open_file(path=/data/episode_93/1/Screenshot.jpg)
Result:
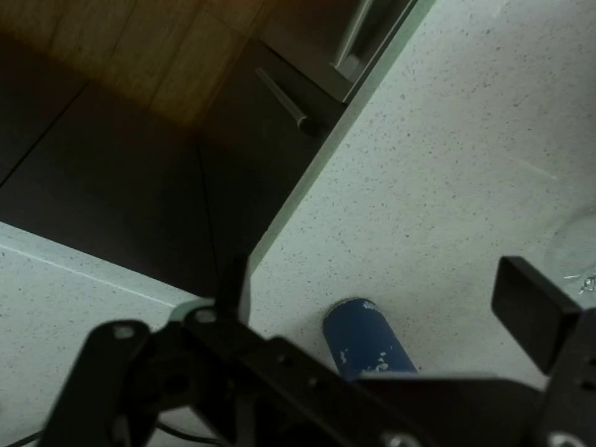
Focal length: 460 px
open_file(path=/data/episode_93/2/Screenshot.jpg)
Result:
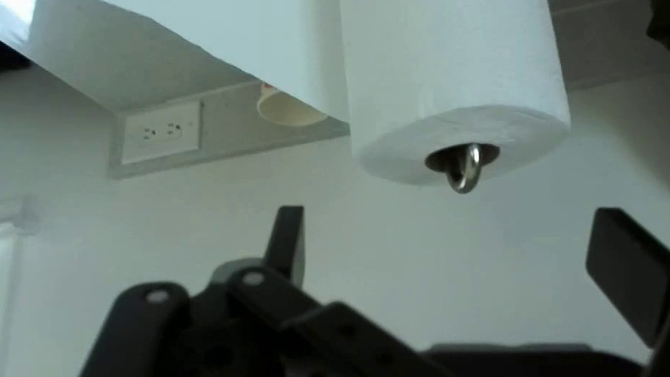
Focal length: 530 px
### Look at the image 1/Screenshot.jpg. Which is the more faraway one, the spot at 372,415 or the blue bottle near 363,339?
the blue bottle near 363,339

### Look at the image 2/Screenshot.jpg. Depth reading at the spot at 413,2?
approx. 273 mm

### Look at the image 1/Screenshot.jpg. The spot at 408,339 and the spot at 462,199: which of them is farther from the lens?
the spot at 408,339

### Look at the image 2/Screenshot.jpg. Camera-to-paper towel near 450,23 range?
approx. 264 mm

